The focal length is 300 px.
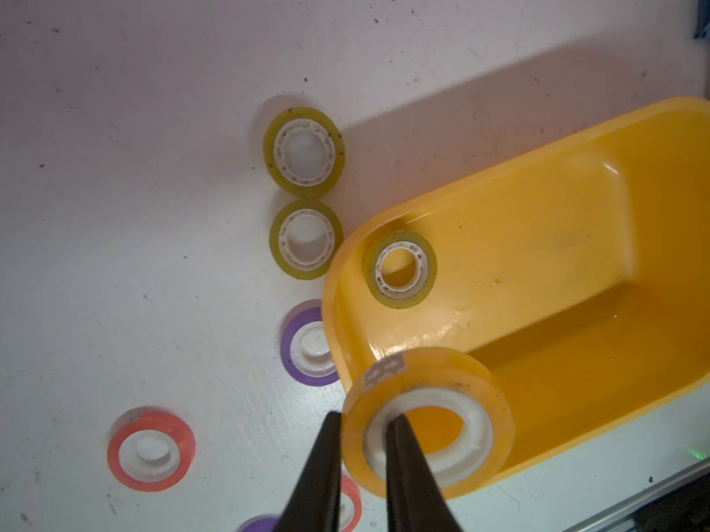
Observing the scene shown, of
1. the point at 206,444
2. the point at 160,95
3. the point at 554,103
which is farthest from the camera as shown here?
the point at 206,444

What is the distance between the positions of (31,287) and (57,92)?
11.1 centimetres

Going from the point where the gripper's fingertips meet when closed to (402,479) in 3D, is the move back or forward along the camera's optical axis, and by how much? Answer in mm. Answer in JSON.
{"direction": "back", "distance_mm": 28}

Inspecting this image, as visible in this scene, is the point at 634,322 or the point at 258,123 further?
the point at 634,322

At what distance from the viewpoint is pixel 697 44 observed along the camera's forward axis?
20.4cm

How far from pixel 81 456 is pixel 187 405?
80 millimetres

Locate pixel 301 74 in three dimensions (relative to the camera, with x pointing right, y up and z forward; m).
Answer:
(-0.033, 0.110, 0.183)

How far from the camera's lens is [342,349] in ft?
0.520

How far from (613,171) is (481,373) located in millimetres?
215

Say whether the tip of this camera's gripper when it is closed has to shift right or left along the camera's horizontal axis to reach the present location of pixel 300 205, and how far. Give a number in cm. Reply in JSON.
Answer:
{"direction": "left", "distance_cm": 3.5}

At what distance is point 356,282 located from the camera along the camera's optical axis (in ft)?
0.681

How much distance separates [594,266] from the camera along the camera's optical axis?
0.743 ft

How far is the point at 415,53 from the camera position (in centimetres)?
18.7

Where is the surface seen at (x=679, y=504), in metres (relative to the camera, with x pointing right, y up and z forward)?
(0.306, -0.211, 0.275)

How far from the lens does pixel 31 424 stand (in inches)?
8.09

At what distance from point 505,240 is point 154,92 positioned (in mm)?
243

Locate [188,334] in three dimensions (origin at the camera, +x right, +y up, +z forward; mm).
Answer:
(-113, -43, 206)

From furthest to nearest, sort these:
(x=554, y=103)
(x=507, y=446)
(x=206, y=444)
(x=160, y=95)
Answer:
1. (x=206, y=444)
2. (x=554, y=103)
3. (x=160, y=95)
4. (x=507, y=446)

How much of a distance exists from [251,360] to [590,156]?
0.279m

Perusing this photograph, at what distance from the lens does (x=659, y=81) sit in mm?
206

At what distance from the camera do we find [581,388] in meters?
0.212

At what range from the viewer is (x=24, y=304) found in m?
0.191

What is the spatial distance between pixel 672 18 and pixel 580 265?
0.169m

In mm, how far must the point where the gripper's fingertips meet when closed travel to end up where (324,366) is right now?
126

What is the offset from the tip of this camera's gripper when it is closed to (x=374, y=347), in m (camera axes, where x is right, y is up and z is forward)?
(0.013, -0.006, 0.122)

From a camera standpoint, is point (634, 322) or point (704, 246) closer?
point (704, 246)
